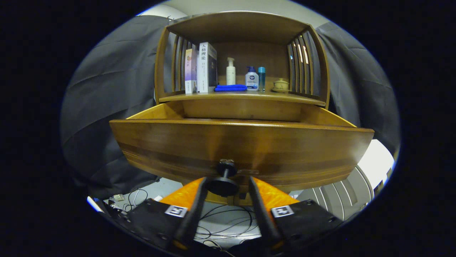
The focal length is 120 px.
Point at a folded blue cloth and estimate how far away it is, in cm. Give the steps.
Position in the image: (230, 86)
Endpoints: (214, 88), (247, 87)
Apparent span = sqrt((247 - 214)^2 + (88 - 87)^2) = 33 px
Actual span: about 13.4 cm
Depth = focal length * actual span / apparent span = 120 * 13.4 / 33 = 48.7 cm
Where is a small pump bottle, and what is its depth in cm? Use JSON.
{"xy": [251, 79], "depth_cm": 45.9}
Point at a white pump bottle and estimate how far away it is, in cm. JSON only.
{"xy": [231, 71], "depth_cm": 46.8}
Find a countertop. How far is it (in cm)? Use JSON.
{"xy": [246, 95], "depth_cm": 29.5}
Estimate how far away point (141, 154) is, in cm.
18.1
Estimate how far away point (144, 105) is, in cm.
72.5
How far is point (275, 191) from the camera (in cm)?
9.9
